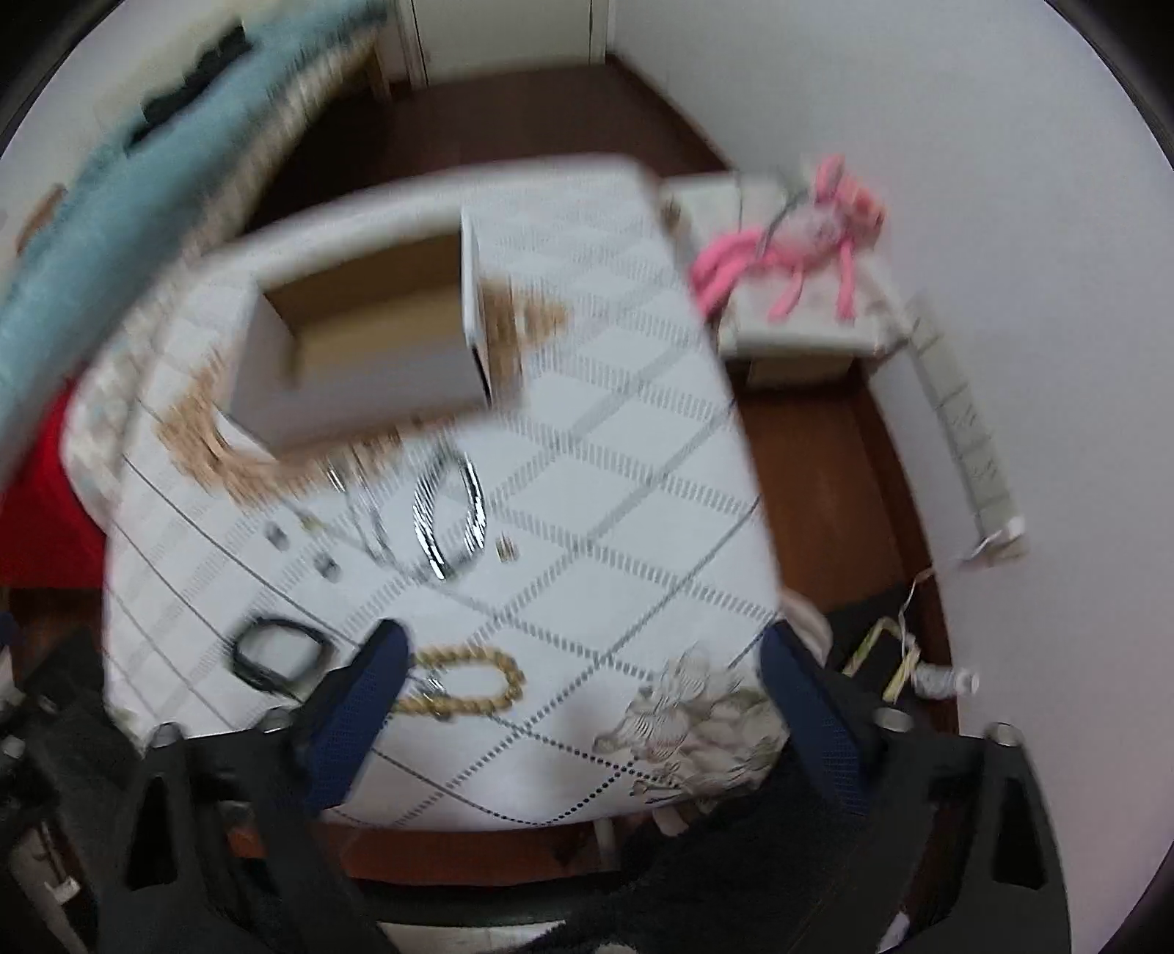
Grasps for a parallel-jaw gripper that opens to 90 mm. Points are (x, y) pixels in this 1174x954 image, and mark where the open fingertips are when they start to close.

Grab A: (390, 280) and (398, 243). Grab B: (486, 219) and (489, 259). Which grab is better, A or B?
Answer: A

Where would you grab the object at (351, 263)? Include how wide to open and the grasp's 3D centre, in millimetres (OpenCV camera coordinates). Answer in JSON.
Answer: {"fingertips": [[443, 294], [506, 286]], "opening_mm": 43, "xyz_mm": [-73, -142, 277]}

